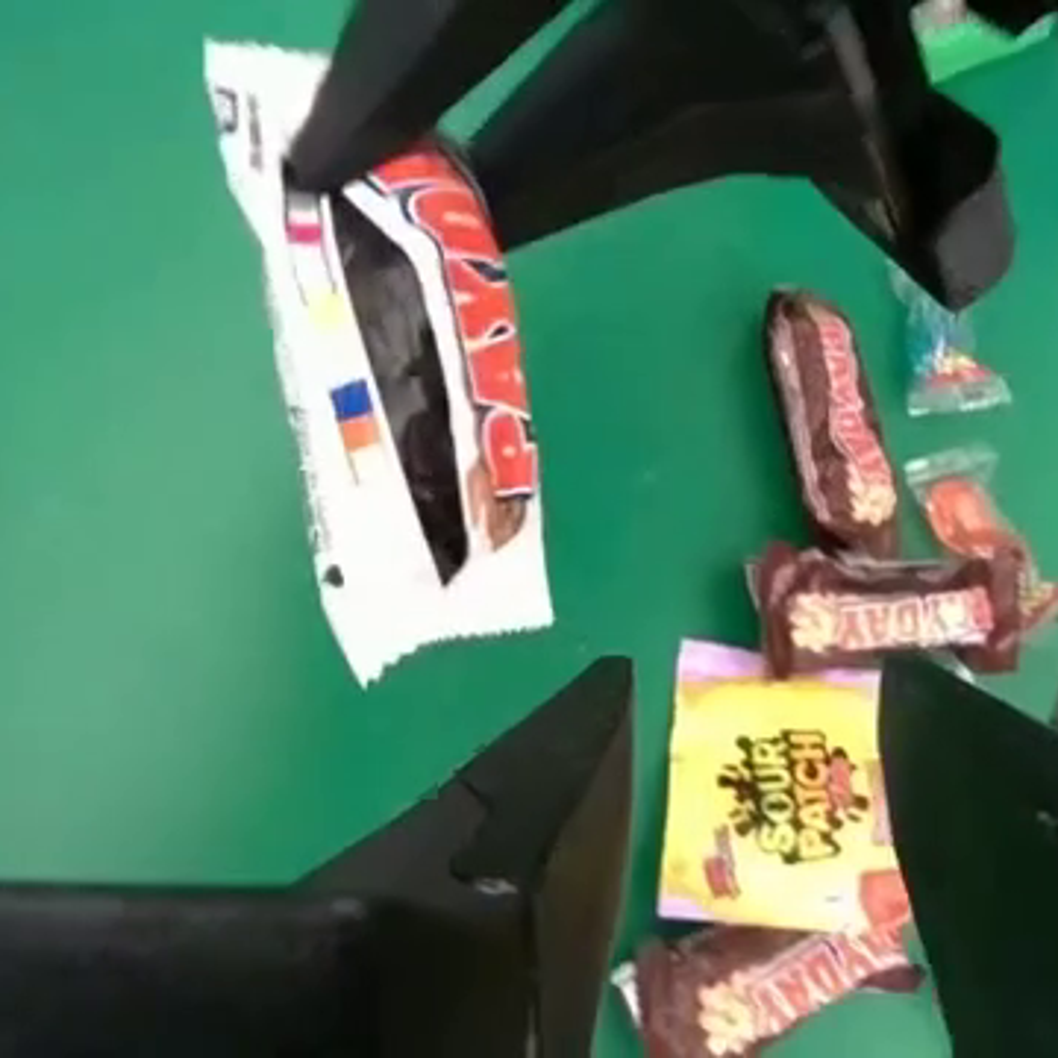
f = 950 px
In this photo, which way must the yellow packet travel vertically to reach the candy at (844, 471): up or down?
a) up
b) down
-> a) up
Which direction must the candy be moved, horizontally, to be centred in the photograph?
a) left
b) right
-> a) left
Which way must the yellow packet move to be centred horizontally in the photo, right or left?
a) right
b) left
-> b) left
